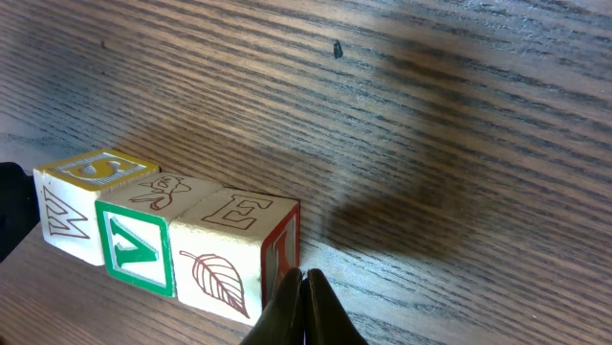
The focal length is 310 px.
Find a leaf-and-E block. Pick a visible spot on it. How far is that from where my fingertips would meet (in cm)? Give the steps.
Where the fingertips would meet: pixel (302, 285), depth ≈ 9.5 cm
Leaf-and-E block: pixel (234, 235), depth ≈ 8.6 cm
Ahead = object depth - fingertip depth = 8.6 - 9.5 = -0.9 cm
Right of the fingertips ≈ -1.9 cm
Down from the fingertips ≈ -1.7 cm
Total distance = √(ahead² + right² + down²) = √((-0.9)² + (-1.9)² + (-1.7)²) = 2.7 cm
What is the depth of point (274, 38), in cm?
9.4
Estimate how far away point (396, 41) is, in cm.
8.3
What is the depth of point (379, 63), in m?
0.087
